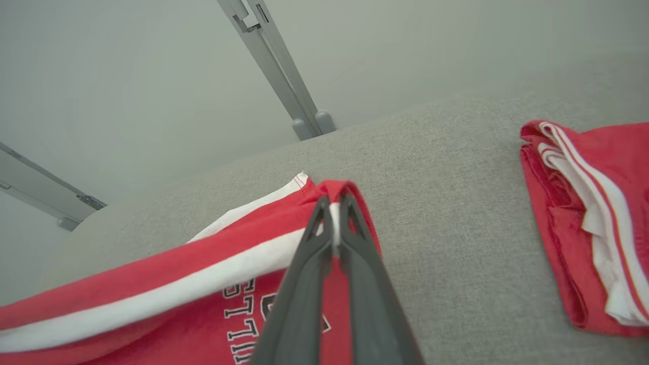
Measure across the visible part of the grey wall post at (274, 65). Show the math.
Real size: about 7.6 cm
Edge pixels: (262, 73), (290, 56)
Size in pixels = sqrt((290 - 262)^2 + (73 - 56)^2) = 33 px
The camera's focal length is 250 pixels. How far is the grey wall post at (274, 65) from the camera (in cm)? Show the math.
Distance from the camera = focal length * real size / size in pixels = 250 * 7.6 / 33 = 57.6 cm
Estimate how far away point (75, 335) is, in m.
0.132
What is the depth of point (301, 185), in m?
0.292
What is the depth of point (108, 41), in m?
0.535
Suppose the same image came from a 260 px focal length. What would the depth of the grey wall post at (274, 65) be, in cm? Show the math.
Distance from the camera = focal length * real size / size in pixels = 260 * 7.6 / 33 = 59.9 cm
